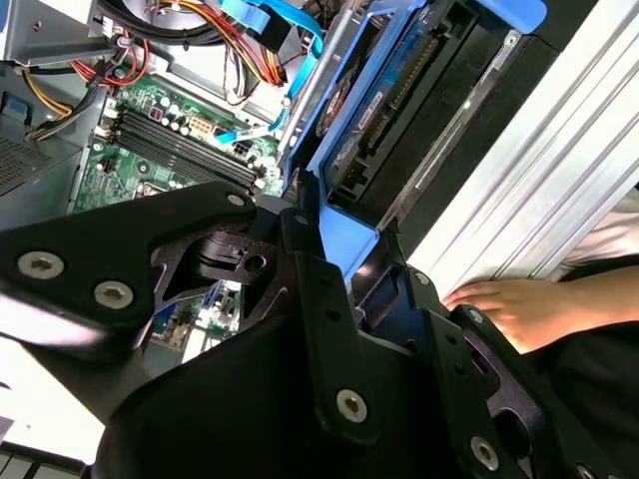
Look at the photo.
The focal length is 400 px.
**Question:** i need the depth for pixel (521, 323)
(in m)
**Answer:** 0.443

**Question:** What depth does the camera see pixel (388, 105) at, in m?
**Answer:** 0.135

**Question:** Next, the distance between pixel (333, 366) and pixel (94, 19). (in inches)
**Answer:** 12.4

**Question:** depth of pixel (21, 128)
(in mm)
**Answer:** 358

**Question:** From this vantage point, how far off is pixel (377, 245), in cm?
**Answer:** 14.3

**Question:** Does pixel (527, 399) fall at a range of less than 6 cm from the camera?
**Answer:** No

